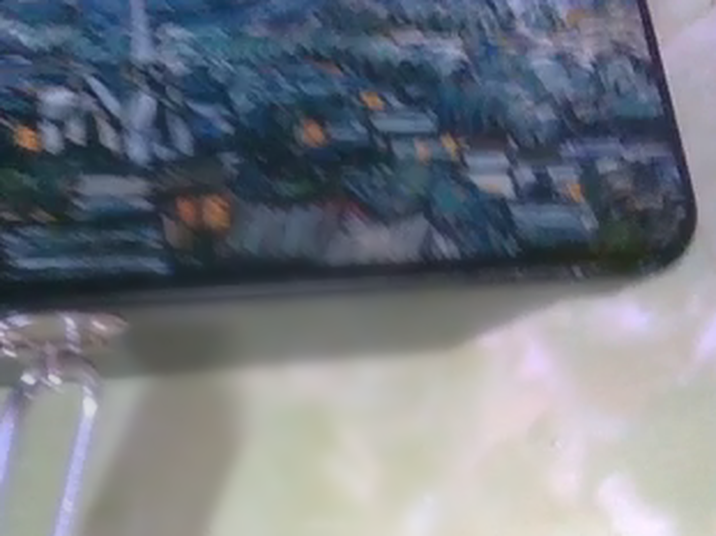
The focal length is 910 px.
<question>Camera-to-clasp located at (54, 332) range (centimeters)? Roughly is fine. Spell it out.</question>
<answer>fourteen centimetres</answer>
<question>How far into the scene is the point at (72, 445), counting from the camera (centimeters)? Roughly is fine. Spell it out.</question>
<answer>twenty-one centimetres</answer>
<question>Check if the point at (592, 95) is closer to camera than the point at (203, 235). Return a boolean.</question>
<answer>false</answer>
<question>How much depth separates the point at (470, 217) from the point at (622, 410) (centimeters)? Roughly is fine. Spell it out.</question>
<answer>ten centimetres</answer>
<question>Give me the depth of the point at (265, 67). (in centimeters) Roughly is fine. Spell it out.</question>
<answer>sixteen centimetres</answer>
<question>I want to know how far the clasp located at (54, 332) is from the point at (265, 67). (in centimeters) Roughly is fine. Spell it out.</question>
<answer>six centimetres</answer>
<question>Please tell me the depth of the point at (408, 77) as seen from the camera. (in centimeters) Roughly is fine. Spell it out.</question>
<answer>seventeen centimetres</answer>
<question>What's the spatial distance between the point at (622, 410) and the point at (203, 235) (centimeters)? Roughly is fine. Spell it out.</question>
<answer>sixteen centimetres</answer>
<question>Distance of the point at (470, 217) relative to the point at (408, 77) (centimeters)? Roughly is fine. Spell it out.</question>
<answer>three centimetres</answer>
